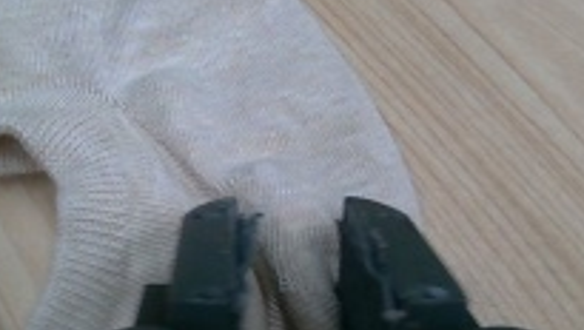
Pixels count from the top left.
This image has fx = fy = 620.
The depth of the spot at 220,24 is 5.6 inches.
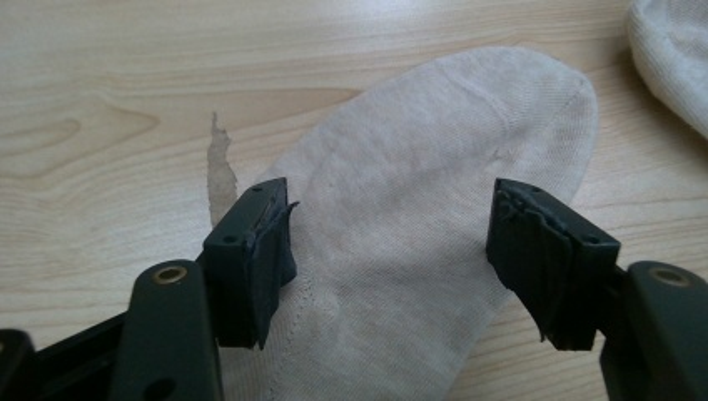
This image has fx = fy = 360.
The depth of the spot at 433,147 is 4.9 inches.
